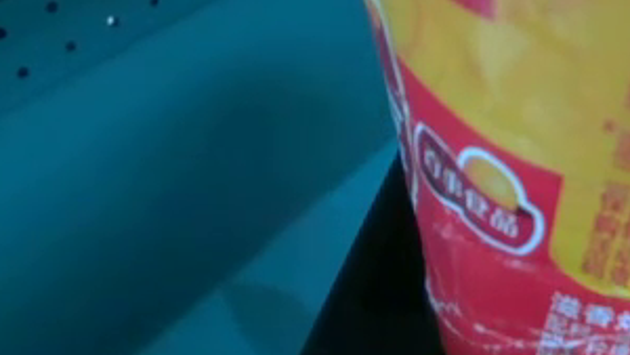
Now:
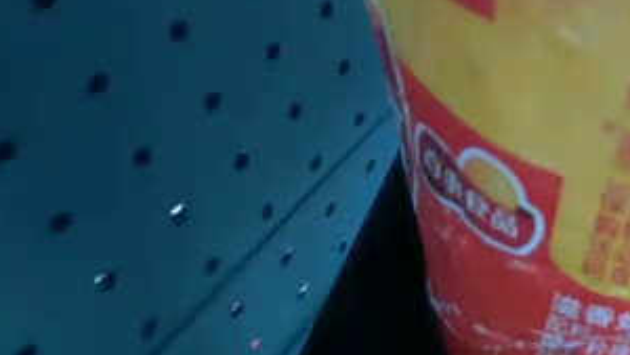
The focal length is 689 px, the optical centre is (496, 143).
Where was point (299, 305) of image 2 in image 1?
out of view
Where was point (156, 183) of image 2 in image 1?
out of view
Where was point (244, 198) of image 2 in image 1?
out of view
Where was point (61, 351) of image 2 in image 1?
out of view
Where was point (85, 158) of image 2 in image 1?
out of view
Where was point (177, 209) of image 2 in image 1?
out of view
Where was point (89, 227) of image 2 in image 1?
out of view
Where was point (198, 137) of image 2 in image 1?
out of view
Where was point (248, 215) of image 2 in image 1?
out of view
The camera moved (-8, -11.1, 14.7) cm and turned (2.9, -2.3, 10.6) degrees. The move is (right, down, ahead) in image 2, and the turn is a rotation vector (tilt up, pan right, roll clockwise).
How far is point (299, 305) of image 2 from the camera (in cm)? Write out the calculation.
Match in image 1: out of view, so can't triangulate
Estimated depth: about 25.6 cm
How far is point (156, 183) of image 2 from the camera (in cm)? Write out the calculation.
Match in image 1: out of view, so can't triangulate
Estimated depth: about 18.2 cm
